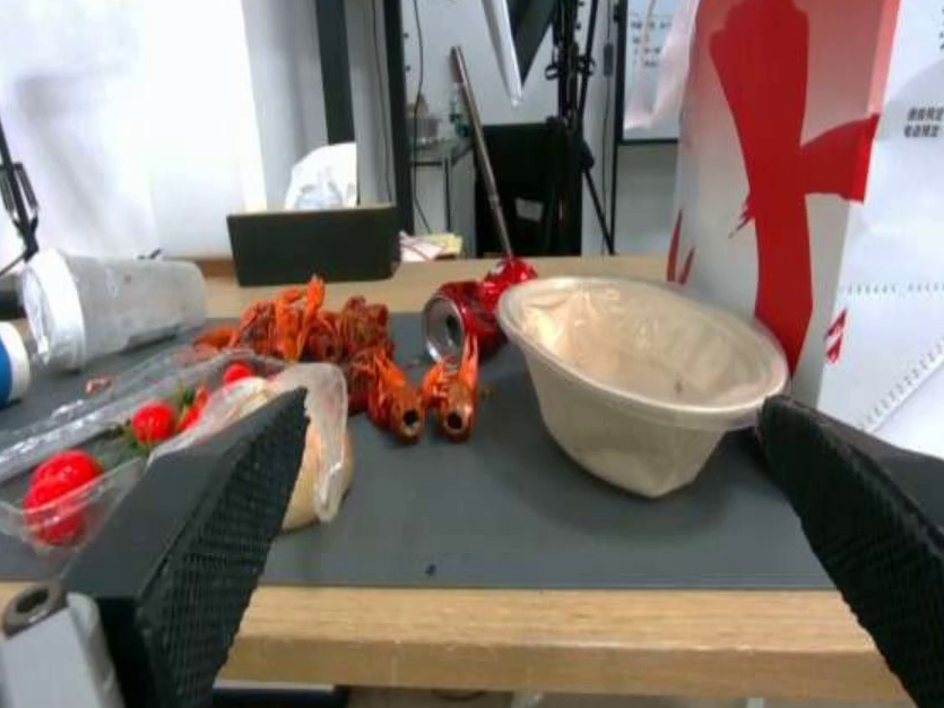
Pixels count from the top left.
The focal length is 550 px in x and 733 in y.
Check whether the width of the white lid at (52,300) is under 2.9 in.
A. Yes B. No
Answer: A. Yes
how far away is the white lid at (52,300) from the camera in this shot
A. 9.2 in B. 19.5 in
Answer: B. 19.5 in
